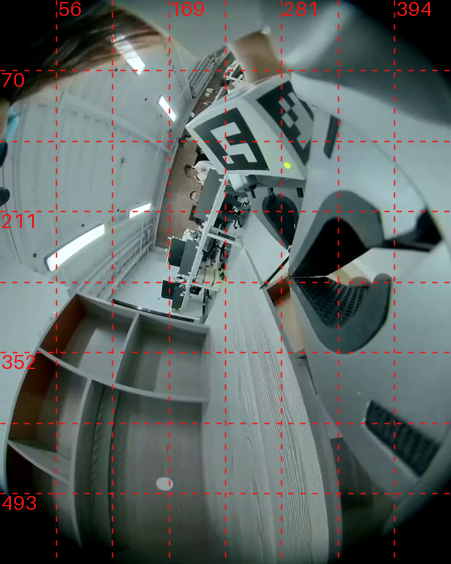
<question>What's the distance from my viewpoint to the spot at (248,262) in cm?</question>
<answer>33.2 cm.</answer>
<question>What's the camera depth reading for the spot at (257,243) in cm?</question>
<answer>193.4 cm.</answer>
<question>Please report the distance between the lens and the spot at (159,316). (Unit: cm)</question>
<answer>46.3 cm.</answer>
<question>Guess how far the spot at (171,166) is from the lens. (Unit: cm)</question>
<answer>336.4 cm.</answer>
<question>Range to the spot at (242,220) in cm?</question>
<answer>281.5 cm.</answer>
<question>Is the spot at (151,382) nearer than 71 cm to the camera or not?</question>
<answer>Yep.</answer>
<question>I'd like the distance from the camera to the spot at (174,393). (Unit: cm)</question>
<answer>37.0 cm.</answer>
